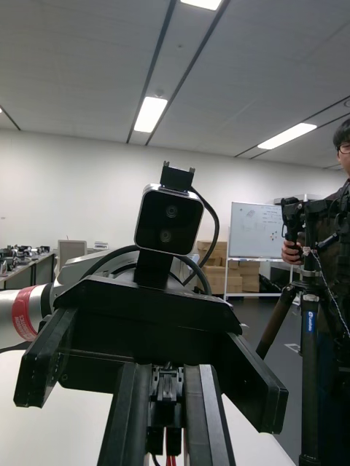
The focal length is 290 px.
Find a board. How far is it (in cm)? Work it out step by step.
Location: (251, 230)
Edges: (254, 256), (258, 204)
Size in pixels = √((258 - 254)² + (256 - 204)²) = 52 px
Physical size ≈ 90.2 cm
Depth = focal length · physical size / size in pixels = 290 · 90.2 / 52 = 503.0 cm
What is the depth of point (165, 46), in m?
2.711
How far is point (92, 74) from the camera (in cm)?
323.4
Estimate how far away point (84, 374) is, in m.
0.161
